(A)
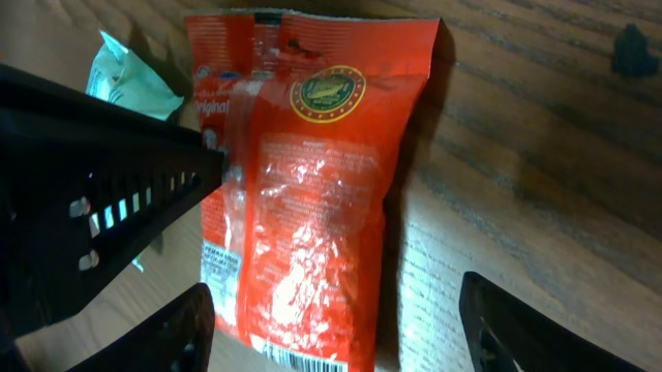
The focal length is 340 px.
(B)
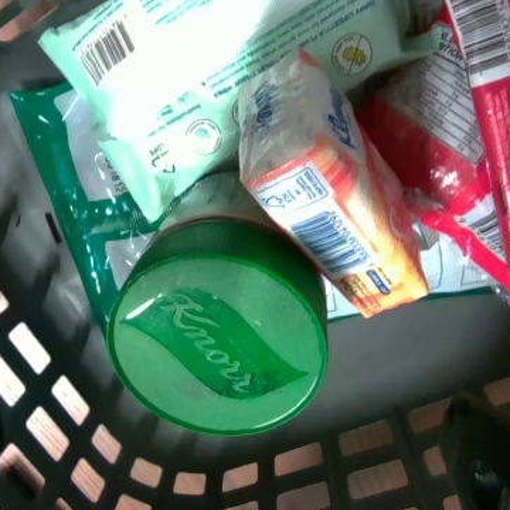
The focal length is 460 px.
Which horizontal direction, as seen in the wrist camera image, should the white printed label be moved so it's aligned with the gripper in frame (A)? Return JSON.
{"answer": "right"}
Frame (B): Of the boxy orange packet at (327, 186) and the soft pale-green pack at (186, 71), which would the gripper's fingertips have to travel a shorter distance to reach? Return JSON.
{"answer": "boxy orange packet"}
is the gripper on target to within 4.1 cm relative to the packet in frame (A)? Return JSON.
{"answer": false}
